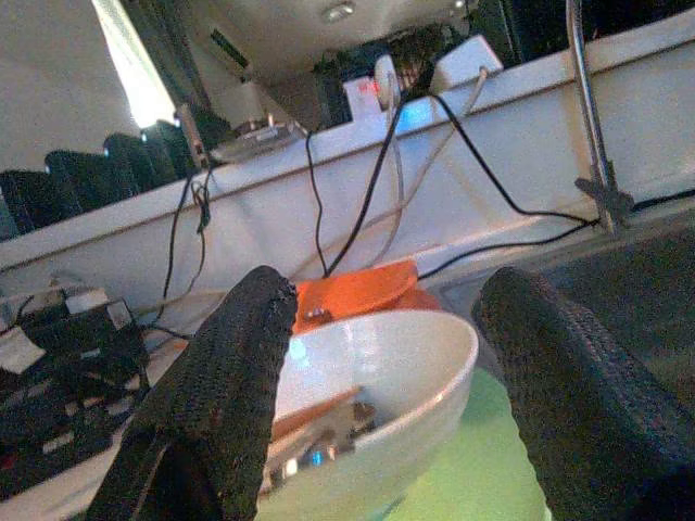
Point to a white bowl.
column 381, row 381
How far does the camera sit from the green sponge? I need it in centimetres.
Can't see any green sponge
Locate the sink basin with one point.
No sink basin in view
